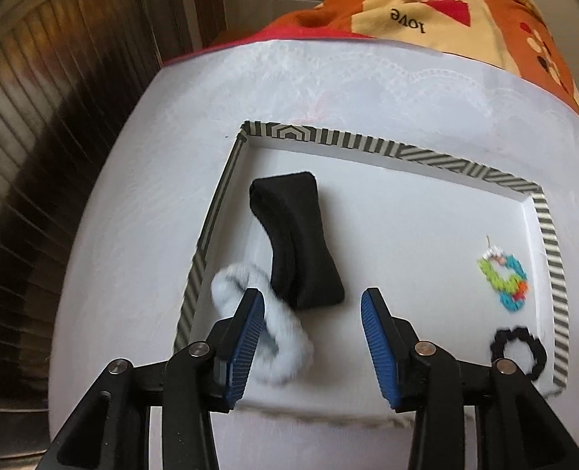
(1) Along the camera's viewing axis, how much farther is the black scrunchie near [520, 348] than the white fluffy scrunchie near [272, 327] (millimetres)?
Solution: Estimated 24 mm.
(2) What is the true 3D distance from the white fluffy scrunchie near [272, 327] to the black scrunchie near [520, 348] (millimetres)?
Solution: Roughly 233 mm.
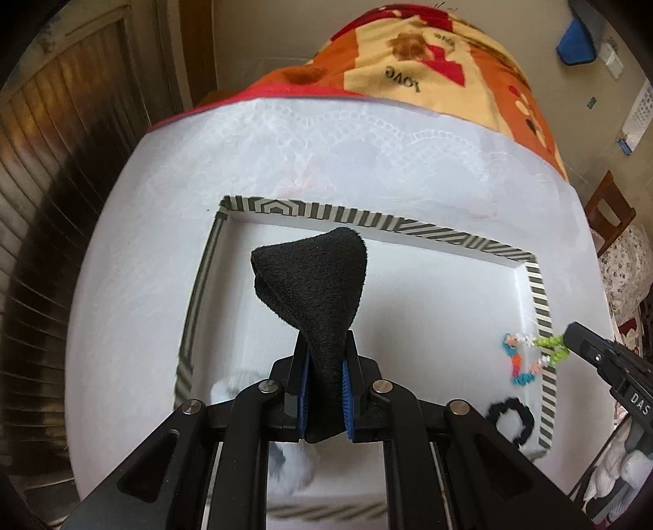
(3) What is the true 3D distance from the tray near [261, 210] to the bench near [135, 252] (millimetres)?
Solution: Roughly 129 mm.
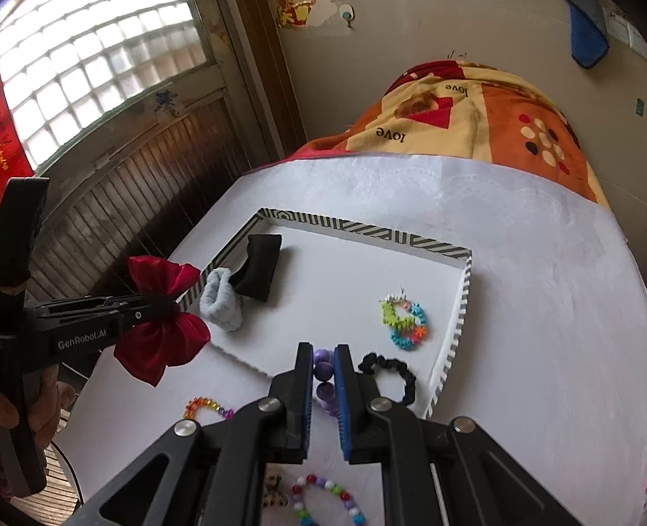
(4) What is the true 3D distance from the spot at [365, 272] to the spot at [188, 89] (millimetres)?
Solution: Roughly 564 mm.
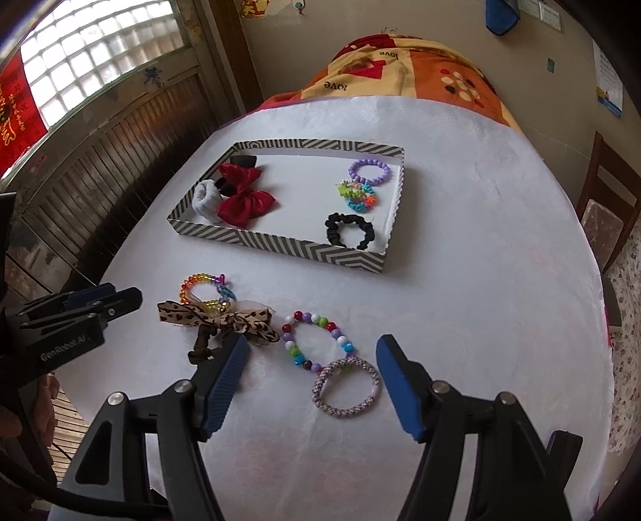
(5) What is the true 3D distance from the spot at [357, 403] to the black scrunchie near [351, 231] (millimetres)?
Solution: Roughly 201 mm.
